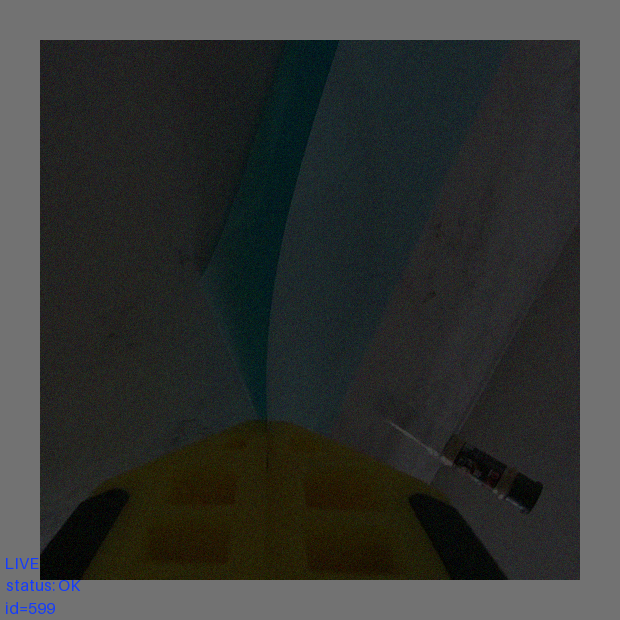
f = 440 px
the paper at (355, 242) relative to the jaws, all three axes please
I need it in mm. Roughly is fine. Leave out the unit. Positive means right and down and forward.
(+25, -26, +54)
